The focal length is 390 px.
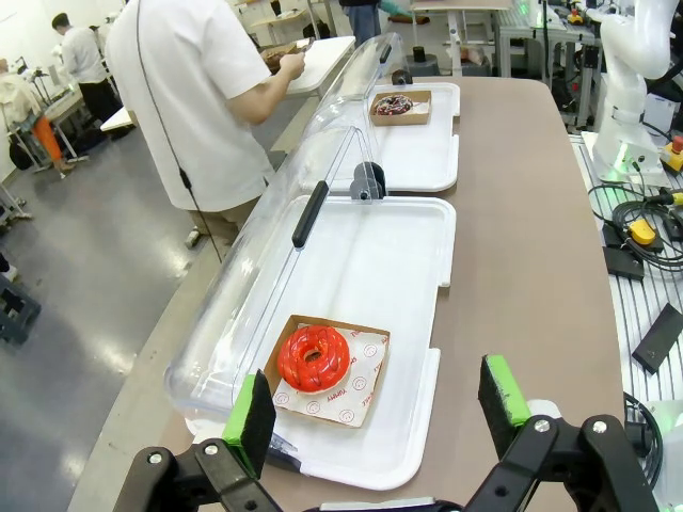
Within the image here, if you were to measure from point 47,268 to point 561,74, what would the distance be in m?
4.160

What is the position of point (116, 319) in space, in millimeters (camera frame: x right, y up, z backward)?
(-1243, -327, -1901)

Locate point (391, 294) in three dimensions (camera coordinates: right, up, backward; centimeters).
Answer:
(7.3, -4.9, -55.0)

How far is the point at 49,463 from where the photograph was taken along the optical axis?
132.8 centimetres

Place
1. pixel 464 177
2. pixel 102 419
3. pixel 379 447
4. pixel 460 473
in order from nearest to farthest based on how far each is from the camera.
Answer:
pixel 460 473 < pixel 379 447 < pixel 464 177 < pixel 102 419

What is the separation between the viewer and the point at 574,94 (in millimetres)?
2186

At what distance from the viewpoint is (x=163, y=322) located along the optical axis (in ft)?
5.972

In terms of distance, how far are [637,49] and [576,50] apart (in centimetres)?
208.0

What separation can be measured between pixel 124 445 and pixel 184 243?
1.239 m

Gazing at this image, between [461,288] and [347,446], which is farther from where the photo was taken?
[461,288]

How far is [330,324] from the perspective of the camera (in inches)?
19.87

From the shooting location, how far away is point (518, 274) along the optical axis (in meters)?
0.529

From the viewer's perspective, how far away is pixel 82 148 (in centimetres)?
379.8

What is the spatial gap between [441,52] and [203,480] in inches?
121.86

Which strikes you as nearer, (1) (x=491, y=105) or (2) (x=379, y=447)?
(2) (x=379, y=447)

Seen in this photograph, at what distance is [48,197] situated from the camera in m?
3.296

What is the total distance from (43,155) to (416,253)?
513.5 centimetres

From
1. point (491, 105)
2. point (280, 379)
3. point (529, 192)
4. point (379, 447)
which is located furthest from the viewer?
point (491, 105)

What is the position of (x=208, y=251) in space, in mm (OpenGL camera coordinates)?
(-749, 55, -2130)

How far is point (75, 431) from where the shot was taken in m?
1.441

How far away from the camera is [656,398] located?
46.4cm

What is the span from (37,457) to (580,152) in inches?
103.04

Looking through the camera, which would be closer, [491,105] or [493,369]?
[493,369]
